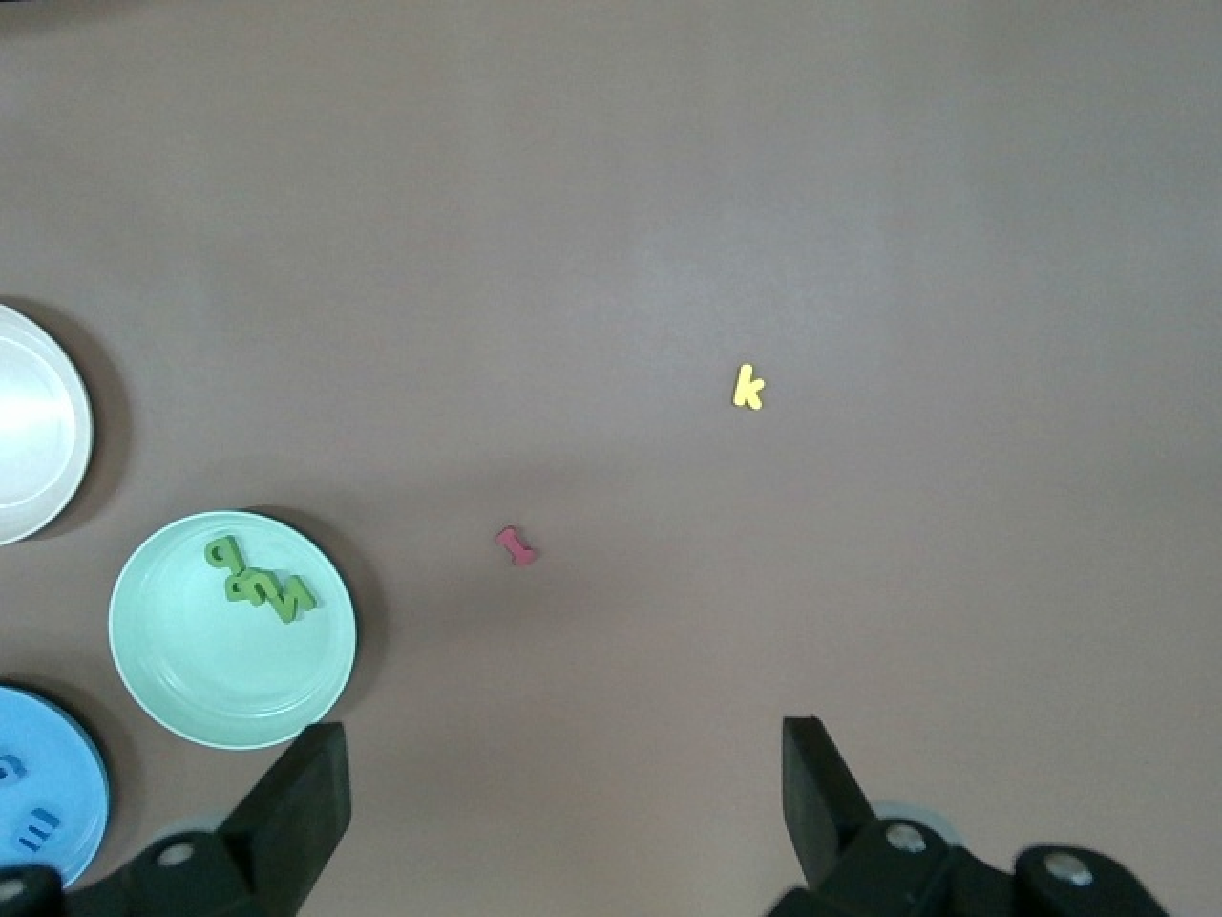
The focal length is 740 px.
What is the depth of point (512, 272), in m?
0.588
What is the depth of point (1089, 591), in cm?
61.8
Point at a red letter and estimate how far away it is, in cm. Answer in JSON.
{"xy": [518, 547], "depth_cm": 60.4}
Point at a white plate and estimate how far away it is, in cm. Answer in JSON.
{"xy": [39, 419], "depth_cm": 58.7}
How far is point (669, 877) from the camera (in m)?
0.645
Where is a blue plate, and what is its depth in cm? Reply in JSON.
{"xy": [67, 784], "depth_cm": 61.8}
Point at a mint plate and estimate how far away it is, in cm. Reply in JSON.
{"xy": [191, 671], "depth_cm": 61.3}
